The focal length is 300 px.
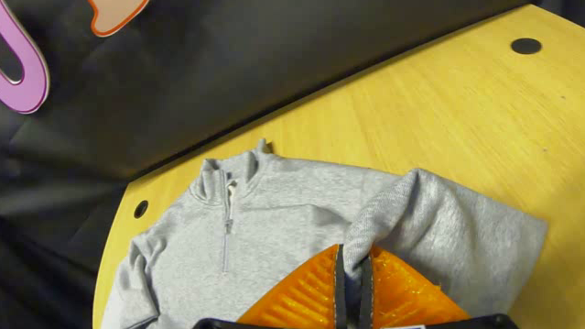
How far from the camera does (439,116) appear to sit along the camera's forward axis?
0.38m

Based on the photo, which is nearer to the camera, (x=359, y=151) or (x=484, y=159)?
(x=484, y=159)

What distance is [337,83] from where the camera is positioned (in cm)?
55.8

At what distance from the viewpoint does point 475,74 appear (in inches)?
15.04

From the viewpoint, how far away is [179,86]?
525 mm

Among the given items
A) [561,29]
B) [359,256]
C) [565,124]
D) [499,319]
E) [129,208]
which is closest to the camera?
[499,319]

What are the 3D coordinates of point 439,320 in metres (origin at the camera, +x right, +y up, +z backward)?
(0.042, -0.058, -0.072)

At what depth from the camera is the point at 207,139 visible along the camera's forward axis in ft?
2.19

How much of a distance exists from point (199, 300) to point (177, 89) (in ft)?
1.38

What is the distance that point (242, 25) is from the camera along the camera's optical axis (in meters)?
0.44

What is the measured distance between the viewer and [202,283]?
364 mm

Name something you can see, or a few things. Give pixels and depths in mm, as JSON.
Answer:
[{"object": "yellow wooden table", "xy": [566, 154], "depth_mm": 229}, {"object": "grey zip-neck sweatshirt", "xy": [254, 227], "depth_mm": 386}]

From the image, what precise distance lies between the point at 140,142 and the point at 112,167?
0.14 metres

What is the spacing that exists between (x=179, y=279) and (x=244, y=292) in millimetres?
144

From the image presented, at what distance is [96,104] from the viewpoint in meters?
0.52

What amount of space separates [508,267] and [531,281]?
3.80 inches

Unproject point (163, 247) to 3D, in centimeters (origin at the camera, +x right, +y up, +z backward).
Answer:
(-23.7, -17.5, -47.8)

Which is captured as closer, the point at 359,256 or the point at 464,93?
the point at 359,256
